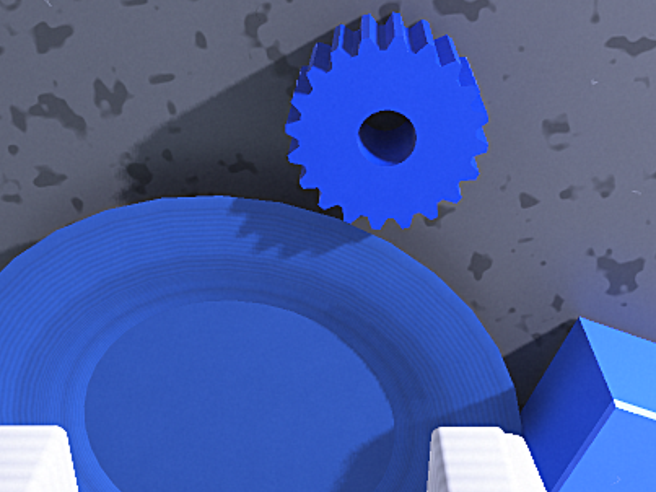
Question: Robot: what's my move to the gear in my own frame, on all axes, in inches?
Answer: Travel 1.0in to the right, 0.1in up and 4.0in forward.

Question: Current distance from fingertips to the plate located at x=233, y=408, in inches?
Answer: My estimate: 5.7in.

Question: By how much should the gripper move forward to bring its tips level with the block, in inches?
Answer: Close to 3.1in.

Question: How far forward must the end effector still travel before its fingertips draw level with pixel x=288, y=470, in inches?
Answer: Roughly 4.5in ahead of the tips.

